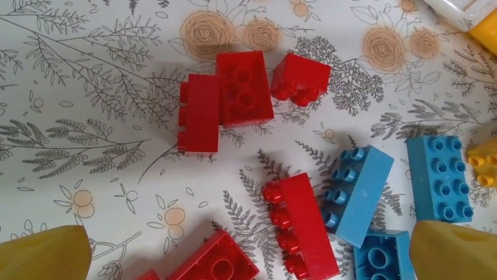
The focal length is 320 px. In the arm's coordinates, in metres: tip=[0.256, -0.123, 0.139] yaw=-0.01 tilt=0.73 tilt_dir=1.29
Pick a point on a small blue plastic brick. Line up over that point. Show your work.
Small blue plastic brick: pixel (440, 189)
Where the gripper would land: (204, 217)
Offset right in the image ~ 0.165 m
Offset up in the image ~ 0.016 m
Image right, in the arm's axes = (cos(yaw), sin(yaw)) = (cos(-0.01), sin(-0.01)) = (1.000, -0.010)
Image up, in the arm's axes = (-sin(yaw), cos(yaw)) = (0.010, 1.000)
Move = offset right * image right + offset up * image up = 0.165 * (1.000, -0.010) + 0.016 * (0.010, 1.000) = (0.165, 0.014) m
Target = tip + move = (0.256, -0.123) + (0.165, 0.014) = (0.421, -0.109) m
Length of the move = sqrt(0.165**2 + 0.014**2) = 0.166 m
Already lined up (within 0.02 m)? 0.166 >= 0.02, so no
